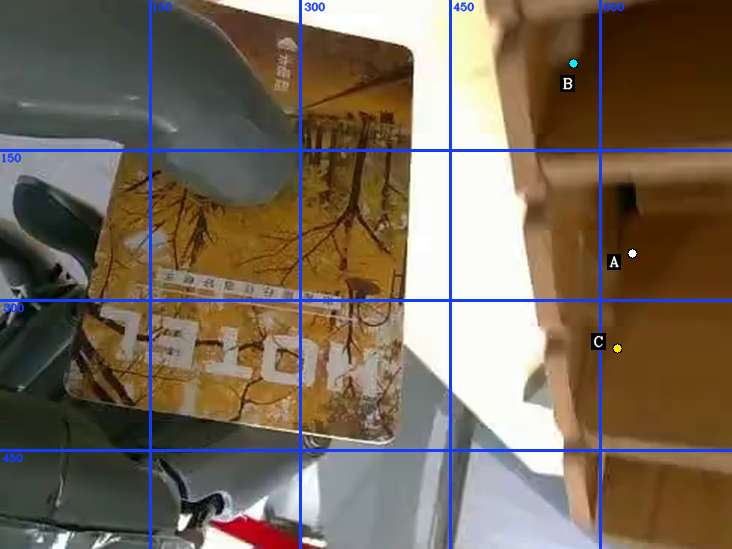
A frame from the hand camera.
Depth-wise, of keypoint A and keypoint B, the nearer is keypoint B.
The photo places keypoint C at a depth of 0.124 m.
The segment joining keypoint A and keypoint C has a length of 0.023 m.
